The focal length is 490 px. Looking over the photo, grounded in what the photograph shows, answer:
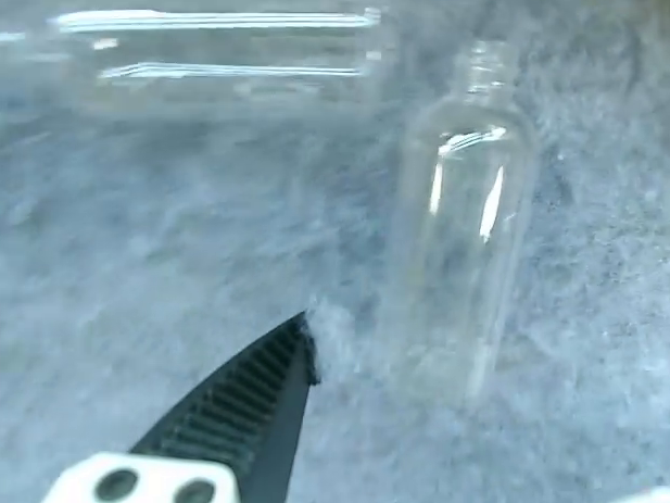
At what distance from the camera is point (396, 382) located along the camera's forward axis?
0.202m

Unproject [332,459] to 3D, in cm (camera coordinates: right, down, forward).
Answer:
(-0.1, 9.0, 21.3)

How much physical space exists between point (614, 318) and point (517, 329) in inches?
1.45

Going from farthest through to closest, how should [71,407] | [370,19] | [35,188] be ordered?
[71,407] > [35,188] > [370,19]

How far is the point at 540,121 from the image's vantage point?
0.171m

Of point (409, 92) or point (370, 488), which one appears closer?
point (409, 92)

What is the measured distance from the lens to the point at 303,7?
0.534 feet

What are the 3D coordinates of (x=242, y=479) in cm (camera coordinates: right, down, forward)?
(-1.5, 3.7, 8.0)

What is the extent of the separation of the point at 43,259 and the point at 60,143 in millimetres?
46

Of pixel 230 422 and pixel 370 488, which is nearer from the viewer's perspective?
pixel 230 422

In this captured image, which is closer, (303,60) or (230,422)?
(230,422)

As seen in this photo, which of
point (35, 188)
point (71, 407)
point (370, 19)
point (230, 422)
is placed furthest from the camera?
point (71, 407)

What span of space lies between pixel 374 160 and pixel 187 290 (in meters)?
0.089

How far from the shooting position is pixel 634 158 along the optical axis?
0.173m

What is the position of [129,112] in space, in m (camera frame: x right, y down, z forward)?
(-0.073, -0.049, 0.175)

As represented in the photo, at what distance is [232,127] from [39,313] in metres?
0.110

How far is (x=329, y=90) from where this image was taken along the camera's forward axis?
0.559 ft

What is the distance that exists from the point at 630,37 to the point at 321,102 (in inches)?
4.11

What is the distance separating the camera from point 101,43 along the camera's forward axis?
0.169m

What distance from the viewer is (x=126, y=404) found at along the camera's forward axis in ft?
0.687

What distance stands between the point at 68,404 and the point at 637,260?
0.236 m

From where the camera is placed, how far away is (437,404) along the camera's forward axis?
0.670 feet

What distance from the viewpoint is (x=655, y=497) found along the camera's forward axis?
0.212 m
